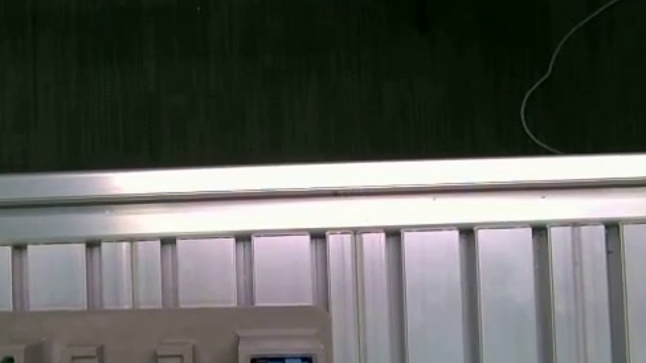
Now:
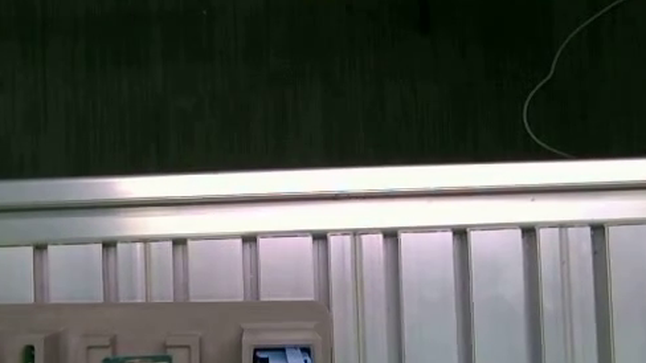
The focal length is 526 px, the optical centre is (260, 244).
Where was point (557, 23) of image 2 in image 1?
[555, 20]
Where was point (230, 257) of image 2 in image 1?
[223, 258]
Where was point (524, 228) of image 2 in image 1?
[535, 227]
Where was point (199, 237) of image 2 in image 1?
[189, 236]
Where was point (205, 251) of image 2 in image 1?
[196, 251]
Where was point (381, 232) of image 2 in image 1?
[384, 231]
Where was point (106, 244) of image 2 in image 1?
[90, 244]
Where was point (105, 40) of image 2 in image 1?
[97, 37]
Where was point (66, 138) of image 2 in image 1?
[57, 136]
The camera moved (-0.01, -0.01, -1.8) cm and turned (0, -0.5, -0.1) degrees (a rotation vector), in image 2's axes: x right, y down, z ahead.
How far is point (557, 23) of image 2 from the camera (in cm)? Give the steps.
Match in image 1: (555, 20)
Lens distortion: small
Without the rotation = (555, 20) rotated by (0, 0.5, 0.1) degrees = (561, 19)
Disparity in x = 561 - 557 = 4 px, too small to triangulate
Depth by eye ≈ 114.4 cm
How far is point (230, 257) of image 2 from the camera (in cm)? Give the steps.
Match in image 1: (223, 258)
Lens distortion: small
Without the rotation = (223, 258) rotated by (0, 0.5, 0.1) degrees = (228, 258)
Disparity in x = 228 - 230 = -2 px, too small to triangulate
Depth by eye ≈ 29.5 cm
